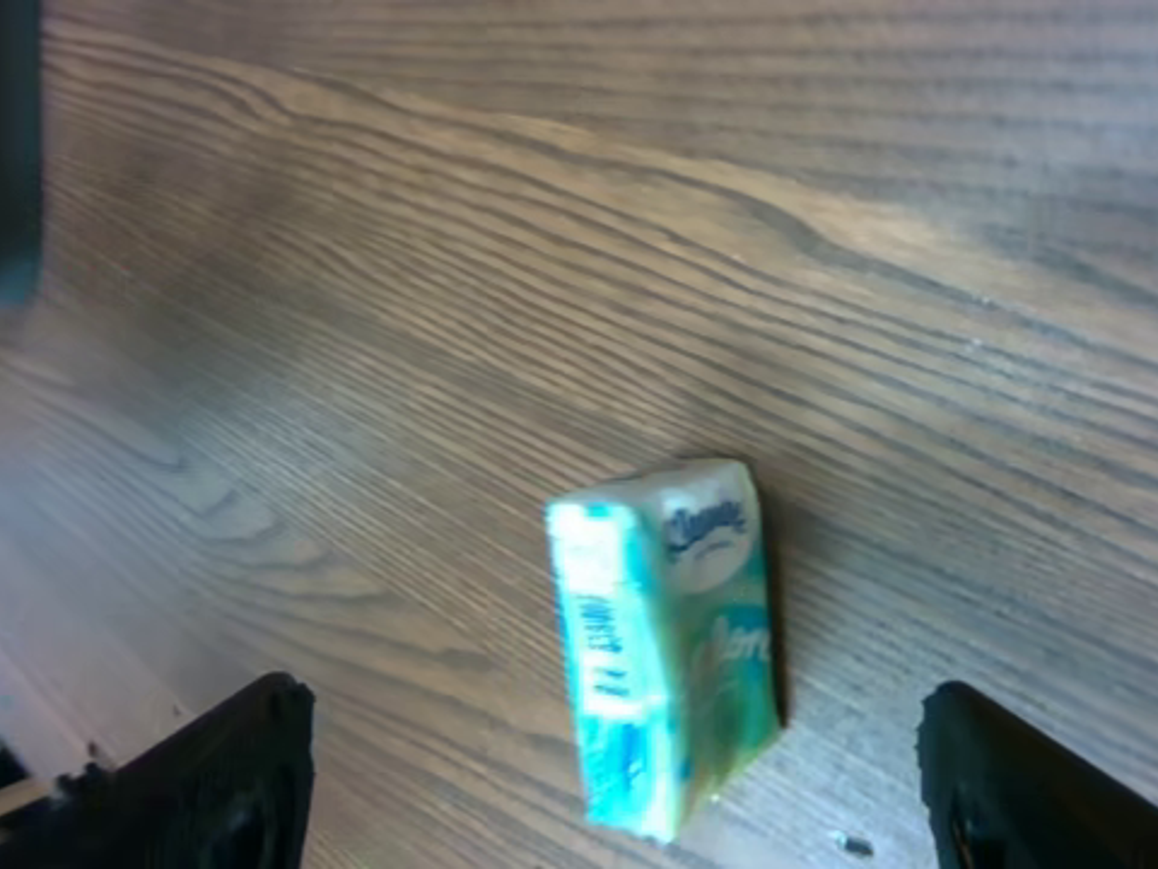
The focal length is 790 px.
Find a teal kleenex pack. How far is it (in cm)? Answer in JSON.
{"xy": [654, 532], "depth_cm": 16.3}
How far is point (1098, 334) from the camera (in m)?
0.153
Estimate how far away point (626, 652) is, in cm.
16.2
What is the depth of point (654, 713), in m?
0.162
